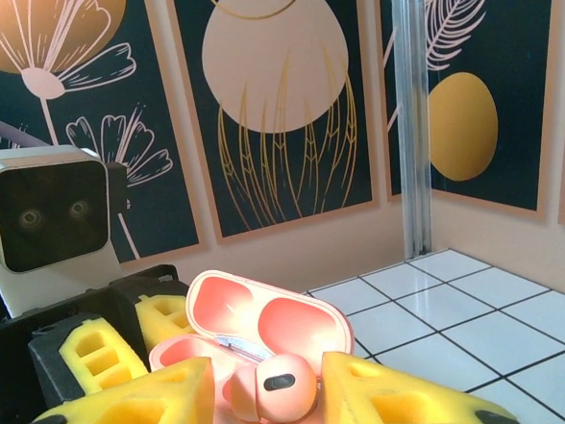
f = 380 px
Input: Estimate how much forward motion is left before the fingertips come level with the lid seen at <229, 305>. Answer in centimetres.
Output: 3.3 centimetres ahead.
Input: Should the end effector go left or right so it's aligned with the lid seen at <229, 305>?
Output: It's left for the lid seen at <229, 305>.
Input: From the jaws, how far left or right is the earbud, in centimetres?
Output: Roughly 0.2 centimetres right for the earbud.
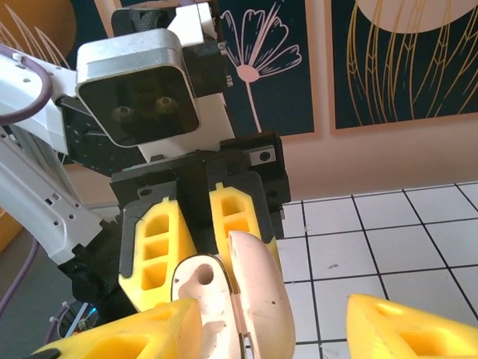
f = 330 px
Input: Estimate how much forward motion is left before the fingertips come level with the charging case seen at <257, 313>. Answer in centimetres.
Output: 0.6 centimetres ahead.
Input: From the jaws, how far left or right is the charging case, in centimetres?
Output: Roughly 0.4 centimetres left for the charging case.
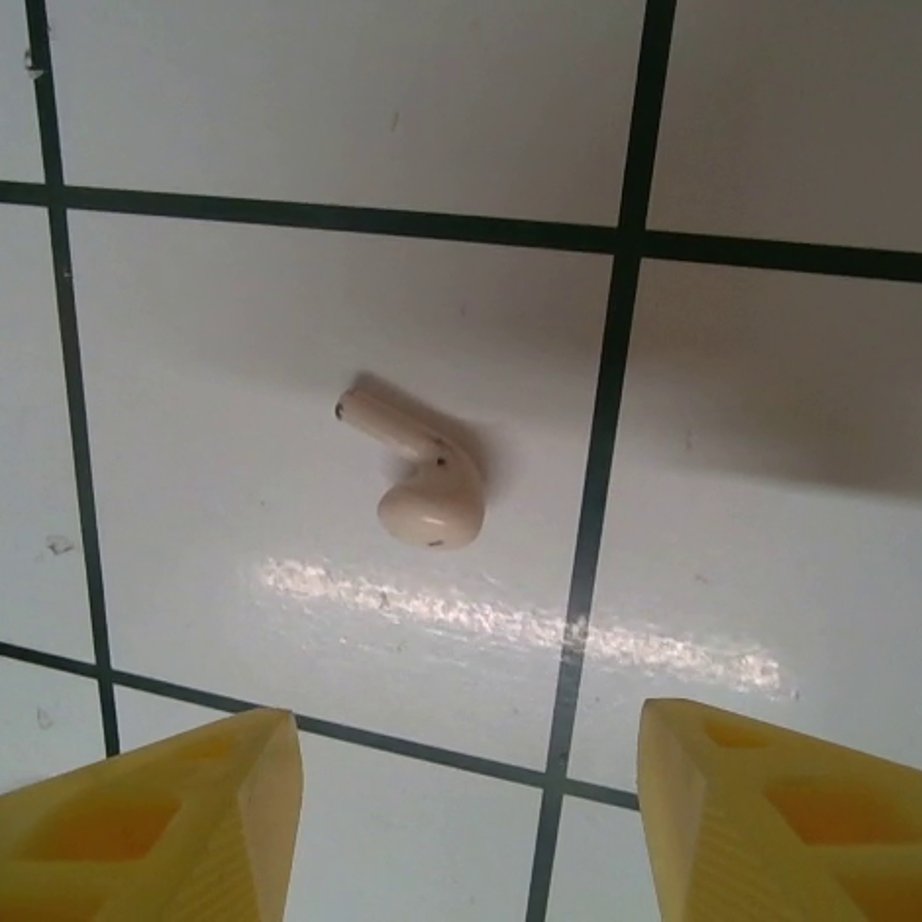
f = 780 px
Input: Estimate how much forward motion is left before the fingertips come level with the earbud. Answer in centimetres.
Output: 4.2 centimetres ahead.
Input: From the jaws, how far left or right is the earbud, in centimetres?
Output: Roughly 0.5 centimetres left for the earbud.
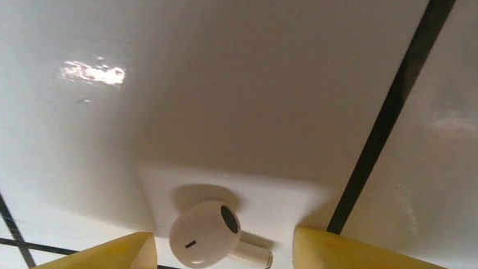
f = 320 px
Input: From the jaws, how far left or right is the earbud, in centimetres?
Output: Roughly 0.5 centimetres left for the earbud.
